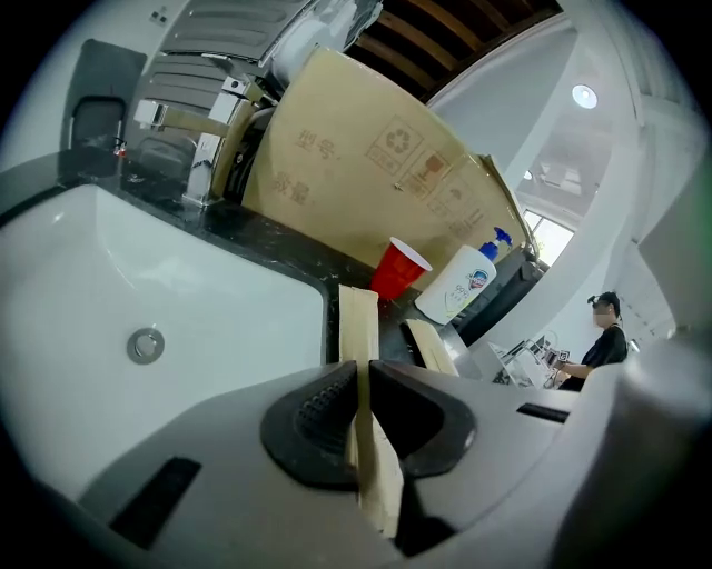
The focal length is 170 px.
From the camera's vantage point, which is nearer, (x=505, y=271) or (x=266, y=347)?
(x=266, y=347)

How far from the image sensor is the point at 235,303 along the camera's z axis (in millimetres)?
124

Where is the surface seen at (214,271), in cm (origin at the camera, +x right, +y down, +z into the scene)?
(-14.0, -0.9, 13.4)

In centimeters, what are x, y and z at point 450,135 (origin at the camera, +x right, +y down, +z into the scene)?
(12.7, -20.3, 17.1)

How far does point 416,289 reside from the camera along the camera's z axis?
1.154ft

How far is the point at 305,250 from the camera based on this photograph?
234 millimetres

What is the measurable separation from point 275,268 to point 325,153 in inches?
6.72

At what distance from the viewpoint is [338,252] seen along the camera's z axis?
288 millimetres

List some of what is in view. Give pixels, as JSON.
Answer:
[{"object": "flat tan paper packet", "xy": [357, 323]}]

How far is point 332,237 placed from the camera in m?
0.280

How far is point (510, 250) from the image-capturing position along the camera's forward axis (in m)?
0.299

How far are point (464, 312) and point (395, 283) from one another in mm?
918

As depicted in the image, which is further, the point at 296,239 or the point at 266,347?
the point at 296,239

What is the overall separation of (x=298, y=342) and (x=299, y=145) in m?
0.251

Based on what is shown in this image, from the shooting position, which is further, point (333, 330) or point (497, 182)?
point (497, 182)

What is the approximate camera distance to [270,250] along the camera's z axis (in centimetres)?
19.2

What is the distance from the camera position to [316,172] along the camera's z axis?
8.44 inches

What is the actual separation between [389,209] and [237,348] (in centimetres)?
25.7
